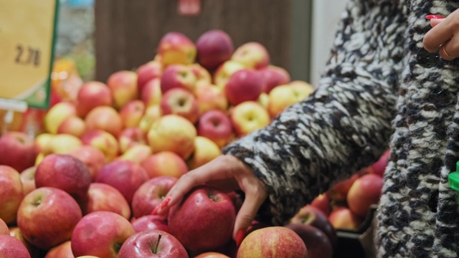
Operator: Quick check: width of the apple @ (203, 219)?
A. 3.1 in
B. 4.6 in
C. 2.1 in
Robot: A
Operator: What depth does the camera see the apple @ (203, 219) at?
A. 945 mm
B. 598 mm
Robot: A
